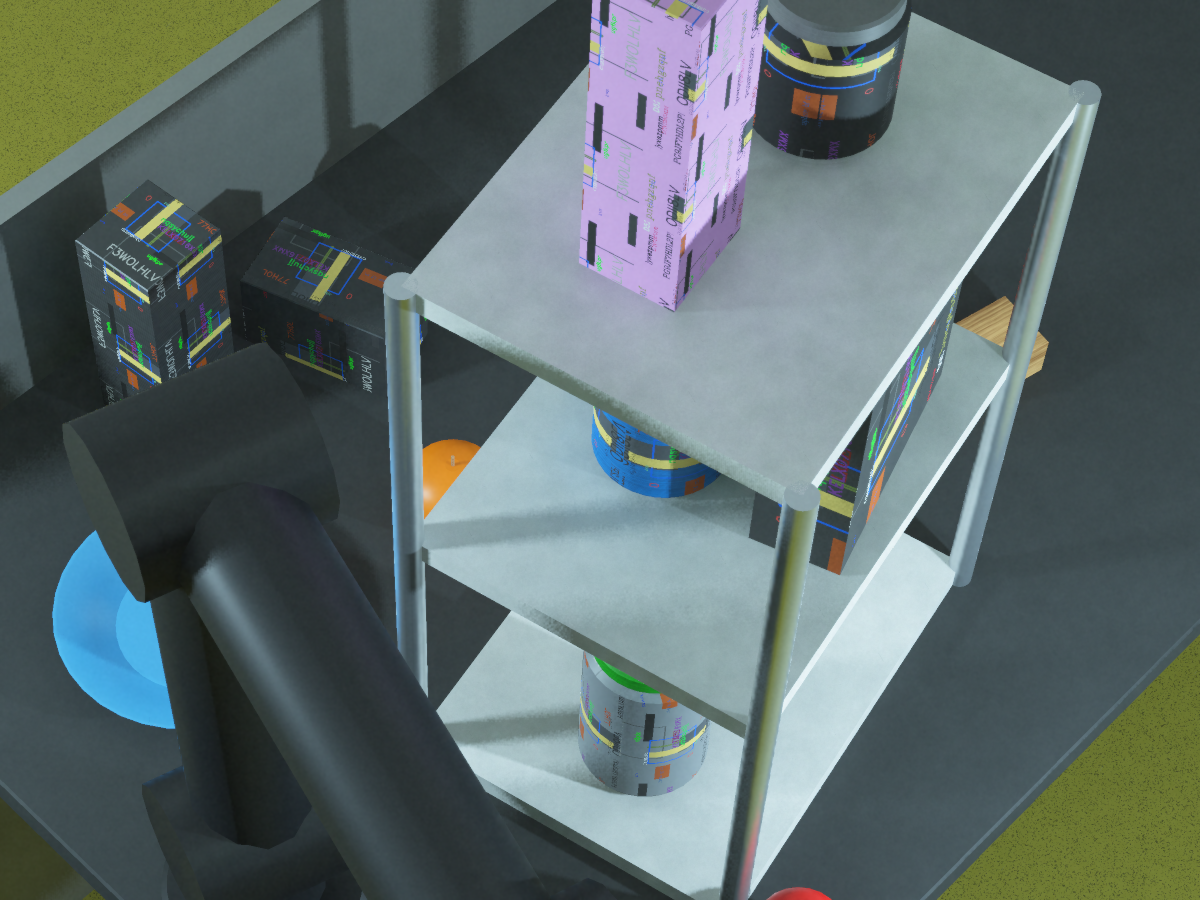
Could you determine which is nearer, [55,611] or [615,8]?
[615,8]

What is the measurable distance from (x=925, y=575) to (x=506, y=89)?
0.560 metres

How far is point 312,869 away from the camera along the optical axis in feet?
5.975

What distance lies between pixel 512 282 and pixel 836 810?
574 millimetres

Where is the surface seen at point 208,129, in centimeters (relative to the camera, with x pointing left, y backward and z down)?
(28.8, -214.1, -23.5)

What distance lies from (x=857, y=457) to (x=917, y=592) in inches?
16.45

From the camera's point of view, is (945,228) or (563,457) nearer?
(945,228)

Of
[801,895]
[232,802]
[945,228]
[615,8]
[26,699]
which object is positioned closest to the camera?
[615,8]

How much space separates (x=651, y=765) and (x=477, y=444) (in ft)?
1.093

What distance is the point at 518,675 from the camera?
2.029 m

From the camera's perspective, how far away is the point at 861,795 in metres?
2.006

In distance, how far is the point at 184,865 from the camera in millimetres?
1809

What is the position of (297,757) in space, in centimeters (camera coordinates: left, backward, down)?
(15.3, -147.1, 15.5)

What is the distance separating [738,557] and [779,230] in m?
0.259

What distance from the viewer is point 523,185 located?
1623 mm

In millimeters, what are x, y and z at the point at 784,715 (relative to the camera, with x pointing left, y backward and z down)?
(-128, -2019, 184)

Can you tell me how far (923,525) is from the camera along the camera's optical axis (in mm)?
2133

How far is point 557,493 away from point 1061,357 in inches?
22.40

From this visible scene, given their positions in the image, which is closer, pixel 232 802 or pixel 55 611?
pixel 232 802

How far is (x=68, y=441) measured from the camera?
154.3 centimetres

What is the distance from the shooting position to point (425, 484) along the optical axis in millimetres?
2060

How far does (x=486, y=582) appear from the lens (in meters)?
1.774

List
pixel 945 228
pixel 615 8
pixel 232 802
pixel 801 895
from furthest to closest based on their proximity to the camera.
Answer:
pixel 801 895 > pixel 232 802 > pixel 945 228 > pixel 615 8
